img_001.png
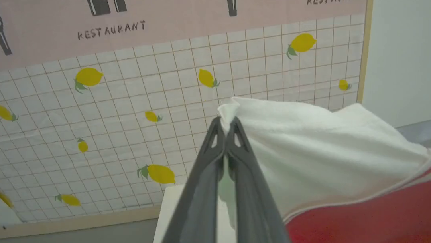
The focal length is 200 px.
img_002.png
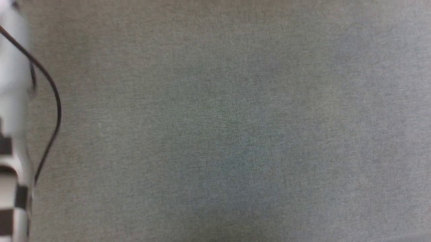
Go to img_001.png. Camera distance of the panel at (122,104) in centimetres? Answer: 56.1 cm
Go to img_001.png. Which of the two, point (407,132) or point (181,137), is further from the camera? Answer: Point (407,132)
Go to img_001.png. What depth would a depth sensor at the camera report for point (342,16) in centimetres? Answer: 50.7 cm
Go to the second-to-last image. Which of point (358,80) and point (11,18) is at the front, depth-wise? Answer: Point (11,18)
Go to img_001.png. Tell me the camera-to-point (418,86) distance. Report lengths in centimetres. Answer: 80.1 cm
